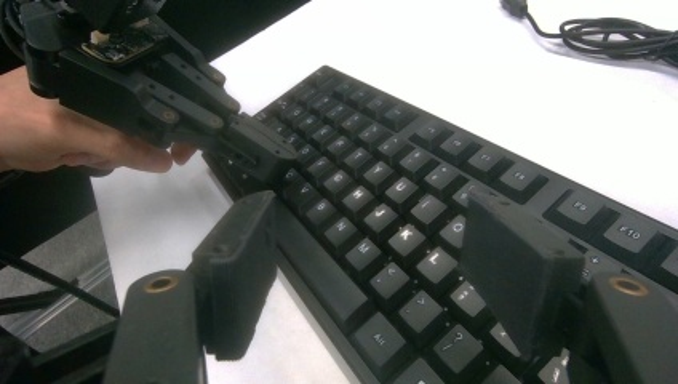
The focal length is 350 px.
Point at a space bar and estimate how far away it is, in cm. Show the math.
Position in the image: (344, 301)
Edges: (302, 279), (330, 257)
Span in pixels = √((330 - 302)² + (279 - 257)²) = 36 px
Actual span ≈ 1.7 cm
Distance from the camera = focal length × actual span / span in pixels = 350 × 1.7 / 36 = 16.5 cm
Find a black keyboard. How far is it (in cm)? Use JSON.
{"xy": [387, 173], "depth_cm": 19.1}
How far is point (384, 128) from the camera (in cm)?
21.5
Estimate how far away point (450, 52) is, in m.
0.29
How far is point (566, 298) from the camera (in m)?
0.07
